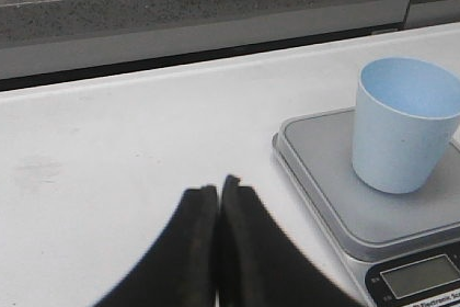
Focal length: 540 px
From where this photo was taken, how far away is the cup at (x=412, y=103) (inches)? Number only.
16.6
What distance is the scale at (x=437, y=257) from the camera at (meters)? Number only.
0.383
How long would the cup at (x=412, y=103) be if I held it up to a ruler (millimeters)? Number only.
101
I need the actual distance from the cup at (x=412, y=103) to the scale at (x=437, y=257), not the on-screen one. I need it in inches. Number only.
4.5
